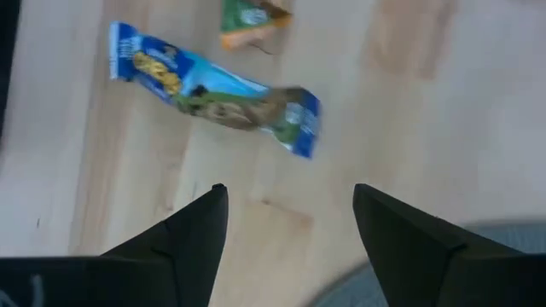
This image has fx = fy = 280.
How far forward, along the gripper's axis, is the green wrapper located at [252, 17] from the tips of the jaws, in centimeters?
7.4
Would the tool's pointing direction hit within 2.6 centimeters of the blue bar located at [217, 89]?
no
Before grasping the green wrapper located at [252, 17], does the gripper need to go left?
yes
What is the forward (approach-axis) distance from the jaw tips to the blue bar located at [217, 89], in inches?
2.4
